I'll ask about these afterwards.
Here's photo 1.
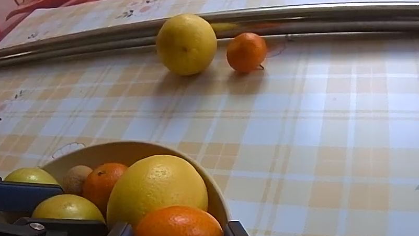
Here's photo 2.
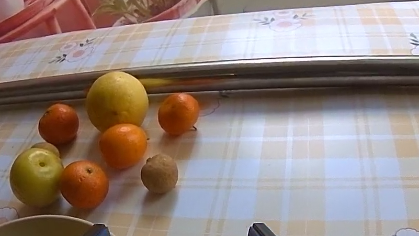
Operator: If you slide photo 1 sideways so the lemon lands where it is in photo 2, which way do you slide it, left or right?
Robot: Left
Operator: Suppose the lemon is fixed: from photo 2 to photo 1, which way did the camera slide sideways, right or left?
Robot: Left
